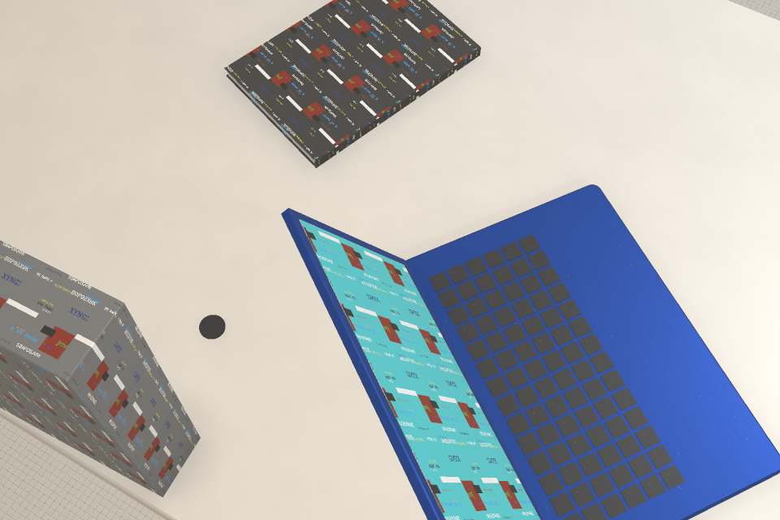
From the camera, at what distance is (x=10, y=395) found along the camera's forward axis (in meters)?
0.728

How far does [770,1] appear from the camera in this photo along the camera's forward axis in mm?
1881

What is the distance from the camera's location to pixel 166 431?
0.740 meters

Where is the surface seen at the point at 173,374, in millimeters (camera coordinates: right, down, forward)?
(-195, 103, 849)

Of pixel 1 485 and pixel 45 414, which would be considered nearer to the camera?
pixel 45 414

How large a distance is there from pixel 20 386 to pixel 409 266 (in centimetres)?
36.7

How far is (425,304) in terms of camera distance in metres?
0.861

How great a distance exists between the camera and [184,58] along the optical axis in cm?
102.0

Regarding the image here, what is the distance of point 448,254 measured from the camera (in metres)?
0.893

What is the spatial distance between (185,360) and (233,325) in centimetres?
5.3

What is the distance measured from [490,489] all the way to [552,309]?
209 millimetres

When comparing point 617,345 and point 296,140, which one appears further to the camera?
point 296,140

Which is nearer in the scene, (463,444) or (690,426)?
(463,444)

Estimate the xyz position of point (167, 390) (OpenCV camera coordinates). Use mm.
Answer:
(-166, 97, 705)

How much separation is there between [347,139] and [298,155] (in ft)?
0.173

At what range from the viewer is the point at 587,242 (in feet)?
2.953

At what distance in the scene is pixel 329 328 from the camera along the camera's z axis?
2.855 feet
